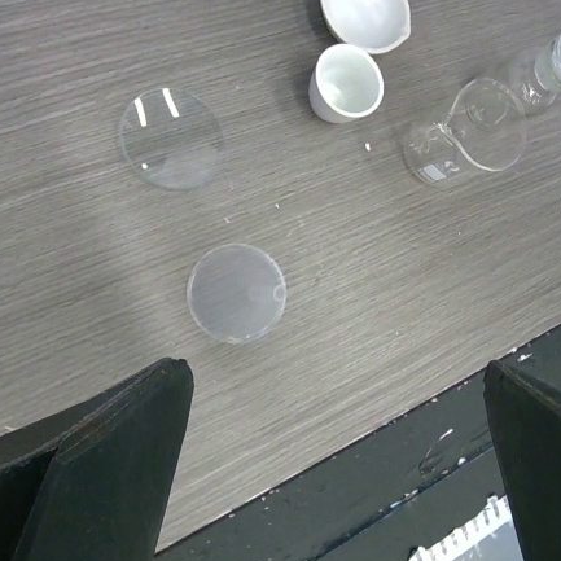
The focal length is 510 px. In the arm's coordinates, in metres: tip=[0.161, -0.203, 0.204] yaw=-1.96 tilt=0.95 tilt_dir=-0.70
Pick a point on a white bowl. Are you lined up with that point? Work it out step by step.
White bowl: at (371, 22)
Going straight down, the gripper lands at: (221, 341)
Offset right in the image: about 0.095 m
Offset up in the image: about 0.214 m
Image right, in the arm's axes = (cos(yaw), sin(yaw)) = (cos(-1.96), sin(-1.96)) = (-0.379, -0.925)
Image up, in the arm's axes = (-sin(yaw), cos(yaw)) = (0.925, -0.379)
Move = offset right * image right + offset up * image up = 0.095 * (-0.379, -0.925) + 0.214 * (0.925, -0.379) = (0.162, -0.169) m
Goal = tip + move = (0.161, -0.203) + (0.162, -0.169) = (0.323, -0.372) m
Length of the move = sqrt(0.162^2 + (-0.169)^2) = 0.234 m
Lined up (within 0.02 m)? 0.234 >= 0.02, so no
